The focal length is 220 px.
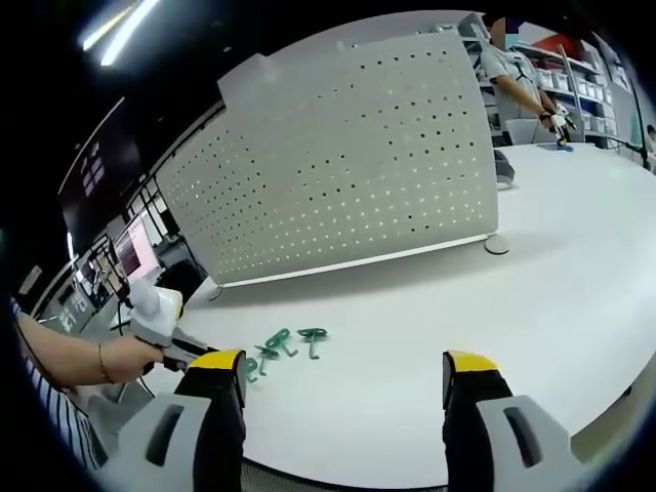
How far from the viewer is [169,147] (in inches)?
117.18

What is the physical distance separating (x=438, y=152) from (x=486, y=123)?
0.10 metres

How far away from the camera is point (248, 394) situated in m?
0.24

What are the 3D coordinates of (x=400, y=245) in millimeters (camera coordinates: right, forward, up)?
(107, 385, 11)

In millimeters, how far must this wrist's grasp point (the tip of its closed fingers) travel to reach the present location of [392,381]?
129

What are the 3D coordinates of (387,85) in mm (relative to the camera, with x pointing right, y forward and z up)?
(67, 239, 238)

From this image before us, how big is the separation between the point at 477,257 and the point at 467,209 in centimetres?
8.3

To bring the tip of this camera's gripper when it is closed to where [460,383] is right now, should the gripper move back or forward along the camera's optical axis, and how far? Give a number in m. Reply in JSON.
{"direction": "back", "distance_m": 0.063}

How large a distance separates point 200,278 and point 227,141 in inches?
99.00

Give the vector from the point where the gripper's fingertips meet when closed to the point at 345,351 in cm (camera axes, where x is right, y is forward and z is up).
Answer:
(-0.5, 13.9, -7.7)

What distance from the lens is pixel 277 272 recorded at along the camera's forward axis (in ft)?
1.56

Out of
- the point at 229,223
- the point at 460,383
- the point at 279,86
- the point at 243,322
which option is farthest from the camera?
the point at 229,223

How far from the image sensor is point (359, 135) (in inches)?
11.47

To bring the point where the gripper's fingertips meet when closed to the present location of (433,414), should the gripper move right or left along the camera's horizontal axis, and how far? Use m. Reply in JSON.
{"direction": "right", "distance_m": 0.080}

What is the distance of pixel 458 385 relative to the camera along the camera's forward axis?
0.06m

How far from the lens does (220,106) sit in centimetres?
260.7

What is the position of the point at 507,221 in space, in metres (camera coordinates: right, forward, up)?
(0.347, 0.351, 0.061)

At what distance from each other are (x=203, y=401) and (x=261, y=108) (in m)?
0.38

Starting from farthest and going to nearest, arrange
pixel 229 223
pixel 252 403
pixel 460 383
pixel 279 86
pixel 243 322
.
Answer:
pixel 229 223 > pixel 243 322 > pixel 279 86 > pixel 252 403 > pixel 460 383

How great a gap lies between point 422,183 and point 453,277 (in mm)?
154

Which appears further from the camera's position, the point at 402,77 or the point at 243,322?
the point at 243,322

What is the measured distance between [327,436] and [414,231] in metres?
0.34

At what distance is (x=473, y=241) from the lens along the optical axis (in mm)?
349

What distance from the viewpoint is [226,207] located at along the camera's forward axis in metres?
0.40

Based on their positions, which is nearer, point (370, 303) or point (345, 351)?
point (345, 351)

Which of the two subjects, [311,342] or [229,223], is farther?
[229,223]

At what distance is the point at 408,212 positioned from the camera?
347 millimetres
